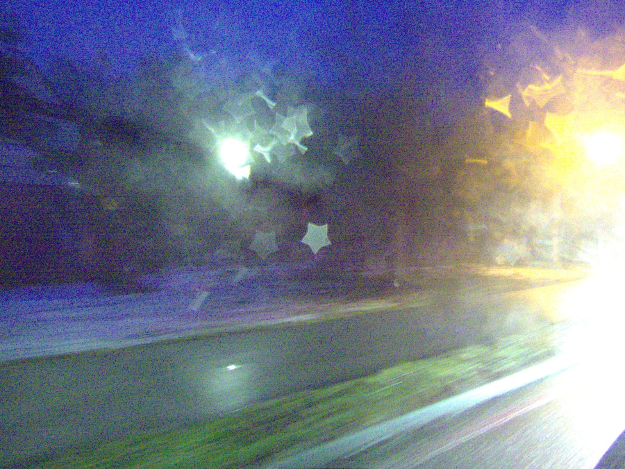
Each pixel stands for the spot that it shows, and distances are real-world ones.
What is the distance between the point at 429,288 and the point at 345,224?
8831 mm

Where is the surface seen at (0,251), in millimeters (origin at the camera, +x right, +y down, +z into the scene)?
(-12558, 665, 16313)

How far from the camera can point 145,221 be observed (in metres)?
18.6

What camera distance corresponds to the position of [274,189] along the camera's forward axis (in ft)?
66.4

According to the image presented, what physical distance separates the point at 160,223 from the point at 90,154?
510cm

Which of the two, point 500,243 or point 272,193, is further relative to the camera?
point 500,243

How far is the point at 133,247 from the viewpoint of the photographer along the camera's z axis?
54.3 ft

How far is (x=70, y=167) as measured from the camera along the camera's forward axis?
1921 cm

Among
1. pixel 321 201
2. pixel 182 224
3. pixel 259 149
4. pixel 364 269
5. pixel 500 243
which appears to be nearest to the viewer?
pixel 364 269

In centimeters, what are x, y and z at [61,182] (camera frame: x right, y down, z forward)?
(-1149, -227, 1831)

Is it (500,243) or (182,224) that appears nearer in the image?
(182,224)

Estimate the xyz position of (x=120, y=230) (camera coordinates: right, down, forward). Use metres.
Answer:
(-8.08, -0.15, 16.80)

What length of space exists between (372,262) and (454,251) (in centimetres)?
461

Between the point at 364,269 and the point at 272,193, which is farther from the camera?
the point at 272,193

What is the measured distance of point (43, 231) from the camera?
57.4 ft

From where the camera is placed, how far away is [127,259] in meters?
16.3

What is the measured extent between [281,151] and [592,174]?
107ft

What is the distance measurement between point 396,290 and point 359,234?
28.1 feet

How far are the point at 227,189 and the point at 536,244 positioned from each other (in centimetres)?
1824

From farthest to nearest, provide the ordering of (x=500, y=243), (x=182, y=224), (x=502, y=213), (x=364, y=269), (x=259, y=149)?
(x=259, y=149) → (x=502, y=213) → (x=500, y=243) → (x=182, y=224) → (x=364, y=269)

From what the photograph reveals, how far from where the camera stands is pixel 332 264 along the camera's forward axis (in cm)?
1608

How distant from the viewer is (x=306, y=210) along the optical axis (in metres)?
18.9

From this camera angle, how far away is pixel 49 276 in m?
16.5
